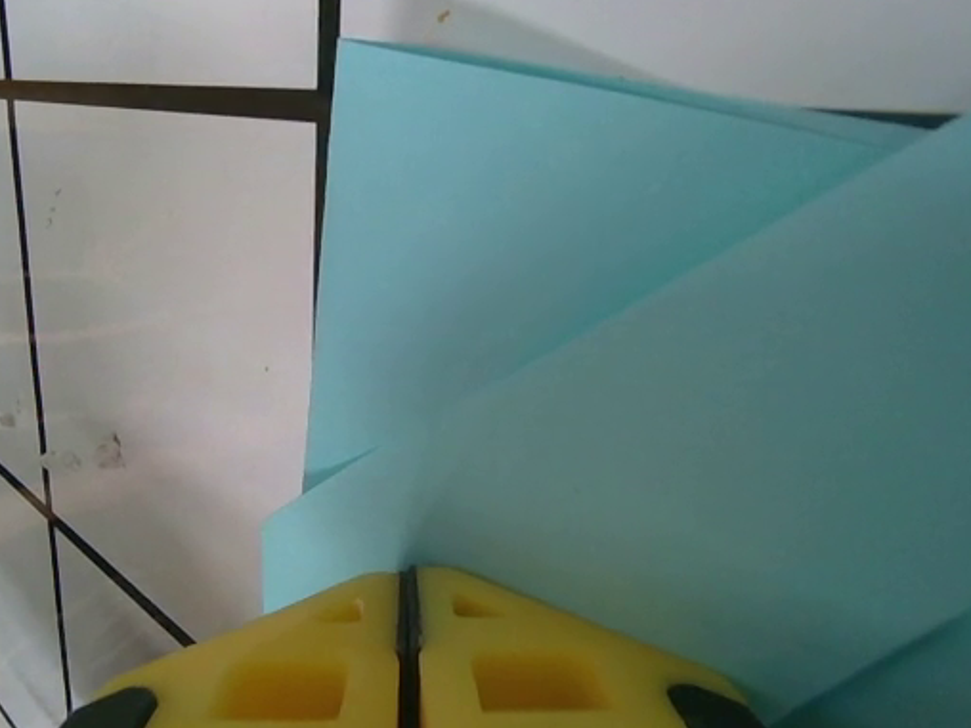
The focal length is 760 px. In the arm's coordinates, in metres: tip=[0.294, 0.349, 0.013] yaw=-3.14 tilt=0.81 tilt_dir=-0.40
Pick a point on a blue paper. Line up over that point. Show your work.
Blue paper: pixel (750, 474)
Going straight down, the gripper lands at: (418, 606)
Offset right in the picture ≈ 0.039 m
Offset up in the picture ≈ 0.027 m
Picture right, in the arm's axes = (cos(yaw), sin(yaw)) = (cos(-3.14), sin(-3.14)) = (-1.000, -0.002)
Picture up, in the arm's axes = (-sin(yaw), cos(yaw)) = (0.002, -1.000)
Move = offset right * picture right + offset up * picture up = 0.039 * (-1.000, -0.002) + 0.027 * (0.002, -1.000) = (-0.039, -0.027) m
Target = tip + move = (0.294, 0.349) + (-0.039, -0.027) = (0.255, 0.322) m
Length of the move = sqrt((-0.039)^2 + (-0.027)^2) = 0.047 m
Lined up already (within 0.02 m)? 0.047 >= 0.02, so no
